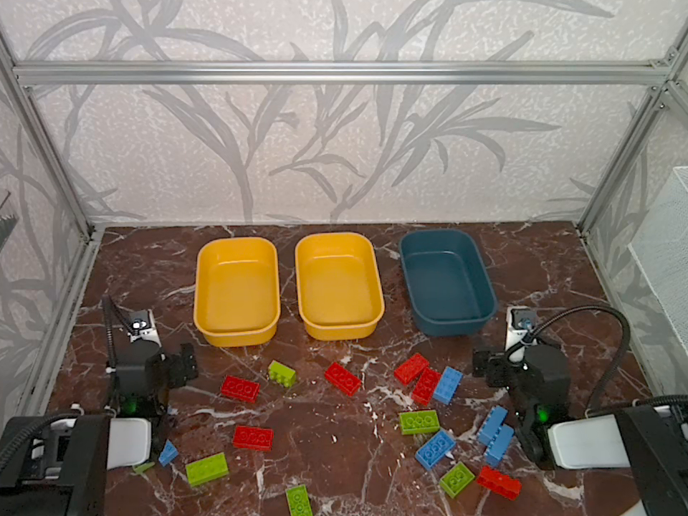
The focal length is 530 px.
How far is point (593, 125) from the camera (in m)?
1.077
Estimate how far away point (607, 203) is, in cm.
118.1
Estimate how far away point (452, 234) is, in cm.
112.9
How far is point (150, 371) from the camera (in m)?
0.744
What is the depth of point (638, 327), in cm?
110.0
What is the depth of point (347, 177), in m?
1.177
